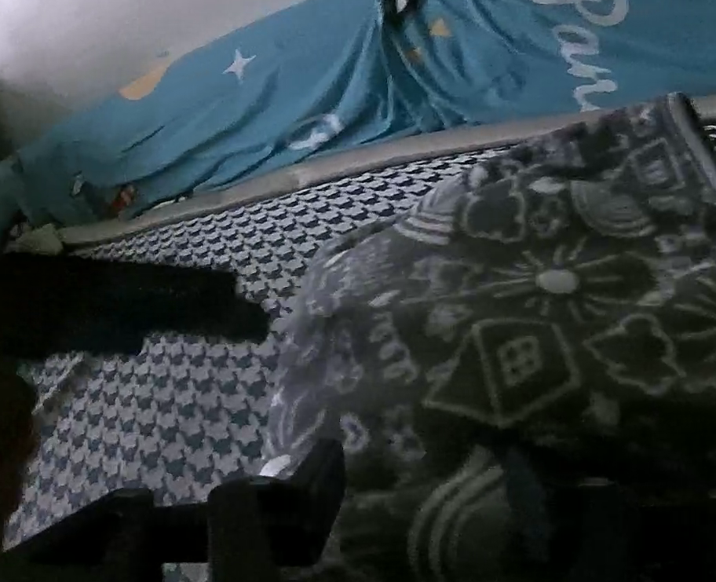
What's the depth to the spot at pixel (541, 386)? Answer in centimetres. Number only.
17.0

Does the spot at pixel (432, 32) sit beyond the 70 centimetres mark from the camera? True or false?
False

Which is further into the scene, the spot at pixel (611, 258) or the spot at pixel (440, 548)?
spot at pixel (611, 258)

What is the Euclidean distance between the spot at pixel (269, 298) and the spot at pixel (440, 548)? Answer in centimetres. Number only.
29.8

